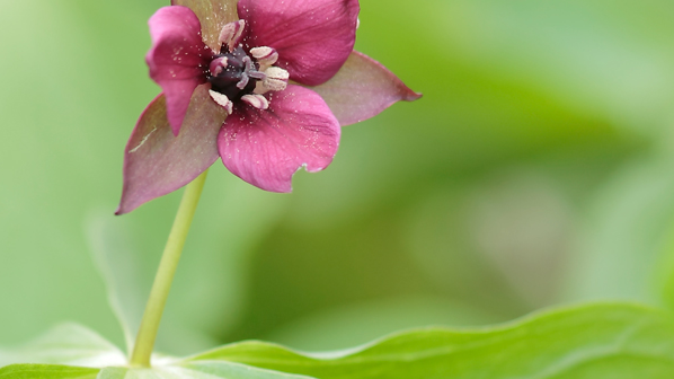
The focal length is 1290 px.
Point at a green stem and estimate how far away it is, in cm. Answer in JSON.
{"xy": [167, 274], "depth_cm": 22.4}
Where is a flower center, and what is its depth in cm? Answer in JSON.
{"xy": [244, 71], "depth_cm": 22.1}
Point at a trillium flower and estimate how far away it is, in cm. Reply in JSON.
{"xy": [248, 68], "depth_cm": 22.2}
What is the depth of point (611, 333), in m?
0.255
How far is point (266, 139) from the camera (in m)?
0.218
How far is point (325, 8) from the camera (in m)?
0.219
